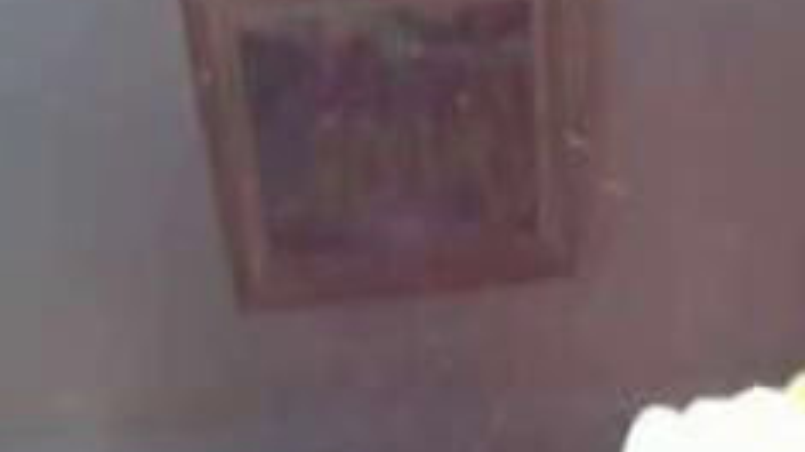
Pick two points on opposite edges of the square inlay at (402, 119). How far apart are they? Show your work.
True span ≈ 12.2 cm
Edges: (207, 137), (596, 102)
Span in the image = sqrt((596 - 207)^2 + (137 - 102)^2) = 391 px
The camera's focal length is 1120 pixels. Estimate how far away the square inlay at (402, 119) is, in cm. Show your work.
Depth = focal length * true span / span in the image = 1120 * 12.2 / 391 = 34.9 cm
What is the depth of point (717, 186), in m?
0.325
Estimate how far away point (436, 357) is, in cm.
28.3
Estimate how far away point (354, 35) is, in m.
0.383
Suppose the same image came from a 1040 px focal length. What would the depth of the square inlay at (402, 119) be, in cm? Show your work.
Depth = focal length * true span / span in the image = 1040 * 12.2 / 391 = 32.5 cm
